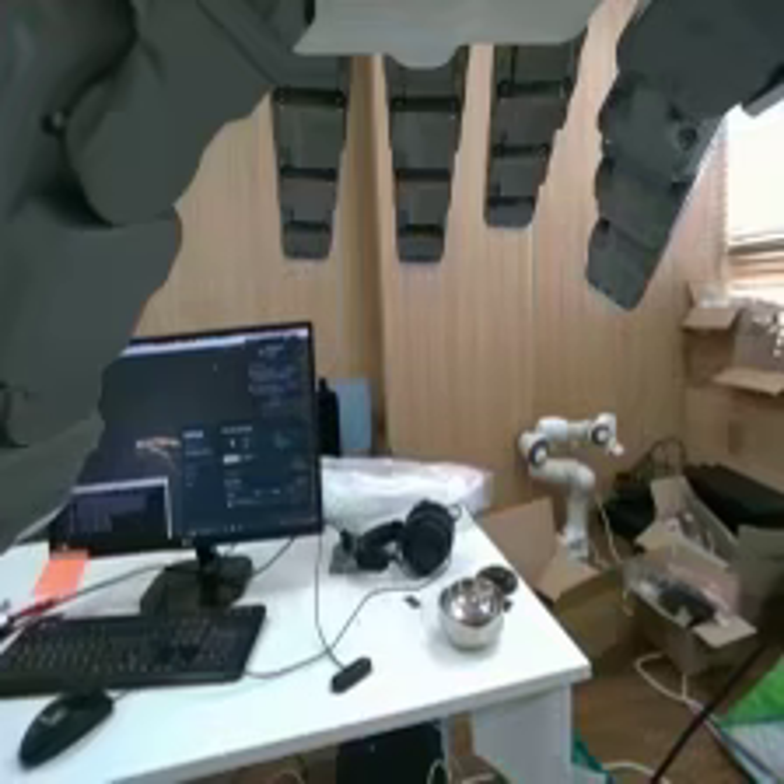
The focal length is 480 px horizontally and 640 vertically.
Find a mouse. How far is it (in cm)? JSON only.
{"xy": [64, 722], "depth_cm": 64.7}
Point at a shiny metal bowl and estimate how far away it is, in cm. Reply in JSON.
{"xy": [470, 610], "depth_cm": 77.1}
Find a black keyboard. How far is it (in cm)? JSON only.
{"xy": [211, 645], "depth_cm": 78.9}
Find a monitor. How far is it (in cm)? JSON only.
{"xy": [208, 442], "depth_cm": 95.2}
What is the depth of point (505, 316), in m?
2.604
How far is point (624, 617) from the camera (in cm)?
199.7
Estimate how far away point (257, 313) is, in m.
2.593
